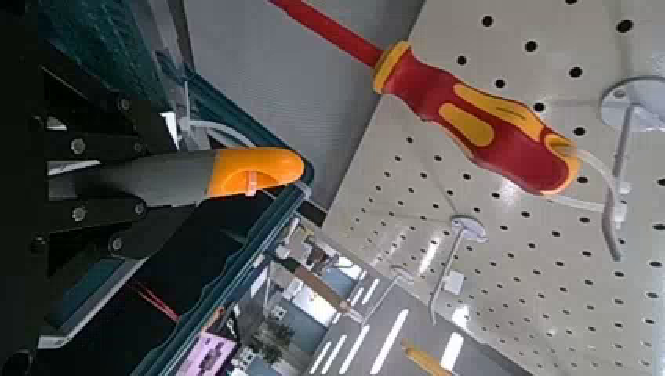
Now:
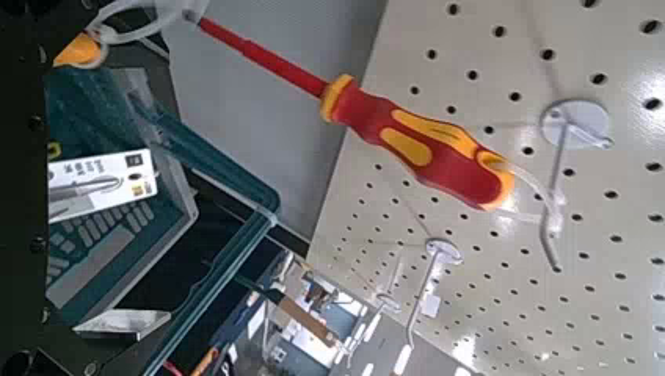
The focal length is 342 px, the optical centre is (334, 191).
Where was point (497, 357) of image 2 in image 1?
[508, 332]
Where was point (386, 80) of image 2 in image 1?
[433, 47]
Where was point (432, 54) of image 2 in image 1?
[488, 20]
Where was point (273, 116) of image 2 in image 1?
[298, 80]
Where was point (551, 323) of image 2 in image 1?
[570, 304]
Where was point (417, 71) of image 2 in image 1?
[470, 39]
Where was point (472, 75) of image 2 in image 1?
[531, 46]
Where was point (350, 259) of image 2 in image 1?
[368, 230]
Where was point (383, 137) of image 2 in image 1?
[441, 113]
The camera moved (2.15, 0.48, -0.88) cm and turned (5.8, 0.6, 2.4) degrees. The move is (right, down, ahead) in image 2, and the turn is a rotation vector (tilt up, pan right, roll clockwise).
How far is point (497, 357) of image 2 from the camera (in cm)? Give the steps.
In image 1: (508, 332)
Lens distortion: small
With the camera's turn undone = (508, 332) rotated by (-5.8, -0.6, -2.4) degrees = (518, 366)
Shift in x = 518 − 497 = 21 px
Pixels from centre = 518 − 334 = 184 px
Depth = (focal length × move right − pixels from centre × move ahead) ÷ shift = (342 × 2.15 − 184 × (-0.88)) ÷ 21 = (735.3 − (-161.92)) ÷ 21 = 897.22 ÷ 21 = 42.7 cm
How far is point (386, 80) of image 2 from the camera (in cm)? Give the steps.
In image 1: (433, 47)
Lens distortion: small
With the camera's turn undone = (433, 47) rotated by (-5.8, -0.6, -2.4) degrees = (420, 83)
Shift in x = 420 − 386 = 34 px
Pixels from centre = 420 − 334 = 86 px
Depth = (focal length × move right − pixels from centre × move ahead) ÷ shift = (342 × 2.15 − 86 × (-0.88)) ÷ 34 = (735.3 − (-75.68)) ÷ 34 = 810.98 ÷ 34 = 23.9 cm
